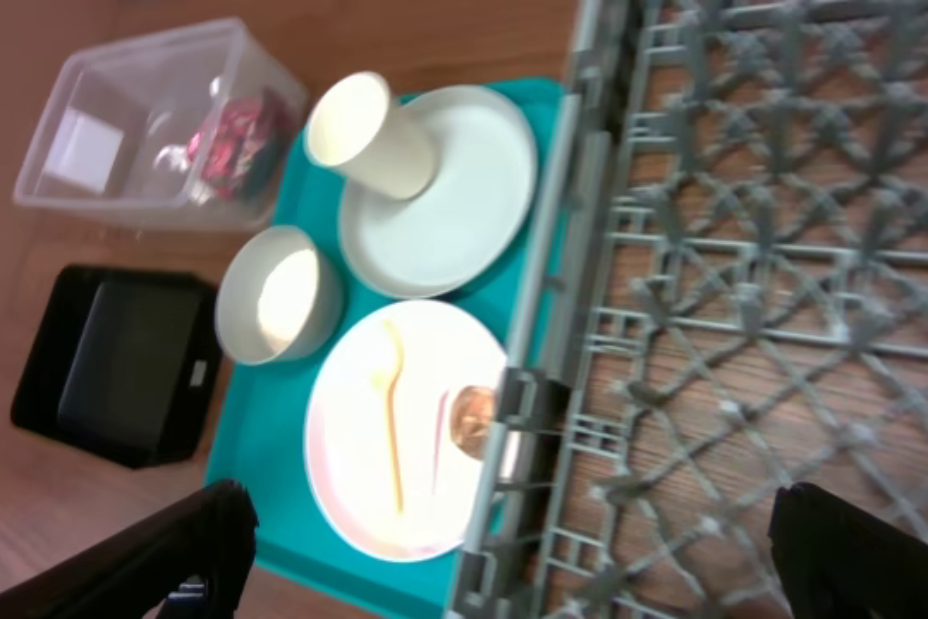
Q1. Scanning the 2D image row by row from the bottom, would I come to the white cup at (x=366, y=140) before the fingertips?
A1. no

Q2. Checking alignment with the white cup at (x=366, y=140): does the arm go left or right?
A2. left

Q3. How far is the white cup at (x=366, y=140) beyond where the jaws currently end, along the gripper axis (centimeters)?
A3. 36 cm

